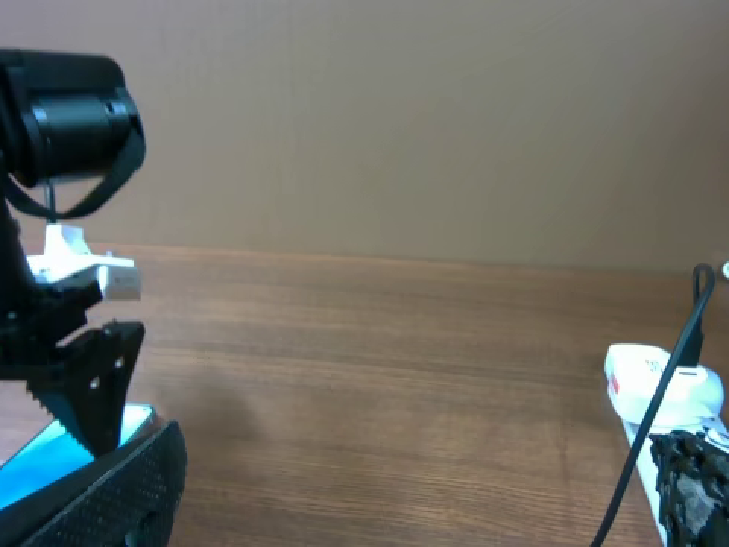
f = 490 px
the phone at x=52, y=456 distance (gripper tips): 13.8 in
